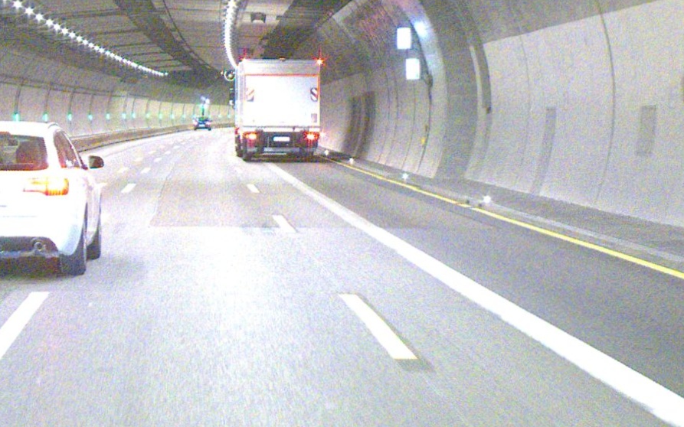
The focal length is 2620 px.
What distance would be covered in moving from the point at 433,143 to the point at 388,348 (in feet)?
174

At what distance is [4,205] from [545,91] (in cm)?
2969

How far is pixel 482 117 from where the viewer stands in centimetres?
6003

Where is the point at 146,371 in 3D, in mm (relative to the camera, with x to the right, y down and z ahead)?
(-1136, 918, 15290)

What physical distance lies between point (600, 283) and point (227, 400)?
10739mm

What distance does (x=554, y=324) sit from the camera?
1939 centimetres

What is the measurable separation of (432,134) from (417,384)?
55.4 meters

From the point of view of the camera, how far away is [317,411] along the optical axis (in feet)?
44.6

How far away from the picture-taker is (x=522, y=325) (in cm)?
1923

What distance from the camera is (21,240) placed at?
74.7ft

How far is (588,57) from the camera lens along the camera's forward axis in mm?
45144

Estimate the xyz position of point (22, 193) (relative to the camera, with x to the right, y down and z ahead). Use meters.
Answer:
(-2.79, -0.17, 22.84)

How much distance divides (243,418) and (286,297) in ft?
27.7

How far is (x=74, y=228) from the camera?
2295 cm

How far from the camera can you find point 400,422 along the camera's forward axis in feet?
43.0

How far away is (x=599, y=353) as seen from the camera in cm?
1713

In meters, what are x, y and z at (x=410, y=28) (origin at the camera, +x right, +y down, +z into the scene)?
(1.91, -5.16, 73.84)
